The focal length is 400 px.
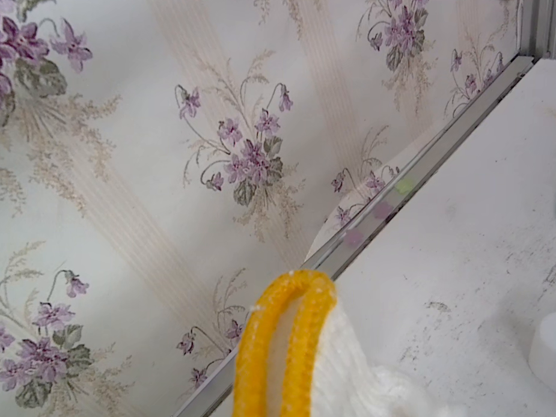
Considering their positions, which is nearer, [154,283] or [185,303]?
[154,283]

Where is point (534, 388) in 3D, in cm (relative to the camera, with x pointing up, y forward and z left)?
(-11.9, 27.1, -18.0)

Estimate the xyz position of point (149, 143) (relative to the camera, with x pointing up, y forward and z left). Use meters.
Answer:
(0.044, 0.317, 0.098)

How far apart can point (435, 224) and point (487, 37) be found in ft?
0.90

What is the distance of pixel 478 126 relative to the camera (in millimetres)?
485

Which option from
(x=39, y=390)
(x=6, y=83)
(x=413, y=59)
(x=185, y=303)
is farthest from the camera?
(x=413, y=59)

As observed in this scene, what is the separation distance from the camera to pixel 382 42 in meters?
0.44

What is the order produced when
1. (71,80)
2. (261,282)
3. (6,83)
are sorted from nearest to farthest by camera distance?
1. (6,83)
2. (71,80)
3. (261,282)

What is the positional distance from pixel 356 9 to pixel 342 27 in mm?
22

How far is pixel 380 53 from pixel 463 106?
0.17 m

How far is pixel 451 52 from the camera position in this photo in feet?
1.67

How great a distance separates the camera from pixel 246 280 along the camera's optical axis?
1.337 feet

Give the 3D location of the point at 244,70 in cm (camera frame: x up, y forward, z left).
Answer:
(10.5, 35.2, 2.8)

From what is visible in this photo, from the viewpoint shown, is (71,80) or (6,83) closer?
(6,83)

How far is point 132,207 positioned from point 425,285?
0.26 meters

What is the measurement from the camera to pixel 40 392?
0.30m

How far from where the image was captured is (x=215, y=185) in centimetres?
36.2

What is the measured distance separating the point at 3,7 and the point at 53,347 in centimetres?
21.6

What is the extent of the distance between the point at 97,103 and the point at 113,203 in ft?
0.22

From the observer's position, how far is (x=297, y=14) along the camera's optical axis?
1.209ft

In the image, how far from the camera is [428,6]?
46.2cm

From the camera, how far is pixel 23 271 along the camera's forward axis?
0.920 feet

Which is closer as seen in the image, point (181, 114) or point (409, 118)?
point (181, 114)
